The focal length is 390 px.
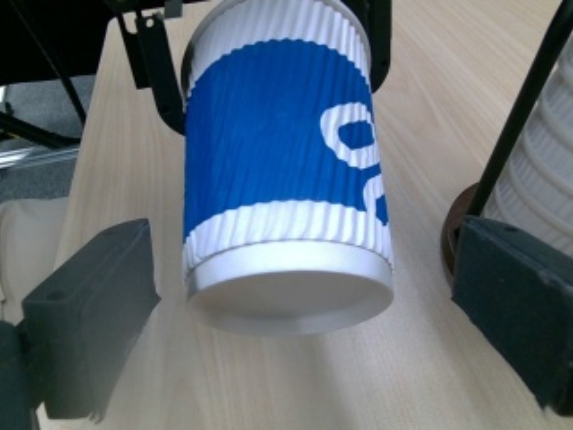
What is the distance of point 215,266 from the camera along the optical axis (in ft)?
0.250

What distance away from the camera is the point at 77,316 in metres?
0.073

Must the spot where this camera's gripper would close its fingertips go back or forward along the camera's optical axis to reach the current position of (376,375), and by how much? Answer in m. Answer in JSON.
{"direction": "forward", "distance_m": 0.056}

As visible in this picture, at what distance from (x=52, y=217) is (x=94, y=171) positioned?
0.320 feet

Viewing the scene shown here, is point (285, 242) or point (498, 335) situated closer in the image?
point (285, 242)

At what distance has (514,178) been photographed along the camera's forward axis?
162 mm

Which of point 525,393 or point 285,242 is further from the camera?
point 525,393

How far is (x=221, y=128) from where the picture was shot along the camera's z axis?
88mm

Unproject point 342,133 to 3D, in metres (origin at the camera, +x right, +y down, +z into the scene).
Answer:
(0.012, -0.018, 0.086)

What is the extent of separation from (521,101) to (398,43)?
0.802 feet

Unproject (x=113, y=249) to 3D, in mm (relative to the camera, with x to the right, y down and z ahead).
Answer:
(-42, 9, 93)

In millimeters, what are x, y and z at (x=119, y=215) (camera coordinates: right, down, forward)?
(-103, 1, 233)

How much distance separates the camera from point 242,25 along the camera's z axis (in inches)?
3.90

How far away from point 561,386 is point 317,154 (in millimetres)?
68

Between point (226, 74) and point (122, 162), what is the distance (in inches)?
7.79

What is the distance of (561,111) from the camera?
136 mm

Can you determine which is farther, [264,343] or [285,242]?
[264,343]

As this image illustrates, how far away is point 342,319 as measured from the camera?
0.329 feet

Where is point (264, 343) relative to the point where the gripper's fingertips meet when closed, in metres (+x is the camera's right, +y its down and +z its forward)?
(-0.014, 0.051, 0.066)

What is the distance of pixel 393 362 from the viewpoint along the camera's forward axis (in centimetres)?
17.2

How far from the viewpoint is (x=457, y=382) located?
0.546ft

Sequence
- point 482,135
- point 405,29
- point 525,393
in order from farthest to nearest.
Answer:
point 405,29, point 482,135, point 525,393

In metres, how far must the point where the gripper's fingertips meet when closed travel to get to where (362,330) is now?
0.088

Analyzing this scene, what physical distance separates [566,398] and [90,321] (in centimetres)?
9.8

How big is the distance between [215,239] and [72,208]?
201 millimetres

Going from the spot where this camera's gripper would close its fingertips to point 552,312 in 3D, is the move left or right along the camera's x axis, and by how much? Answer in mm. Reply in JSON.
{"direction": "right", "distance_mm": 51}

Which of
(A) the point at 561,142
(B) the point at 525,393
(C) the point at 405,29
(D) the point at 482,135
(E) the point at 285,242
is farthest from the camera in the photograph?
(C) the point at 405,29
